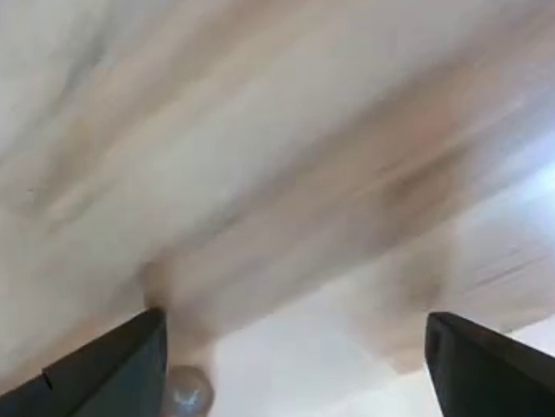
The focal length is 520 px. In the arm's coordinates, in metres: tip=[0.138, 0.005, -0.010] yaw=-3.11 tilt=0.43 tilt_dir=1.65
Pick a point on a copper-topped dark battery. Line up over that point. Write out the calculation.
Copper-topped dark battery: pixel (186, 389)
Going straight down, the gripper lands at: (295, 321)
Gap right in the image ≈ -0.025 m
Gap up in the image ≈ -0.022 m
Image right, in the arm's axes = (cos(yaw), sin(yaw)) = (cos(-3.11), sin(-3.11)) = (-1.000, -0.032)
Image up, in the arm's axes = (-sin(yaw), cos(yaw)) = (0.032, -1.000)
Move = gap right × image right + gap up × image up = -0.025 × (-1.000, -0.032) + (-0.022) × (0.032, -1.000) = (0.024, 0.023) m
Goal = tip + move = (0.138, 0.005) + (0.024, 0.023) = (0.162, 0.028) m
Distance to move = √(0.024² + 0.023²) = 0.033 m
Lined up before moving (within 0.02 m)? 0.033 ≥ 0.02, so no
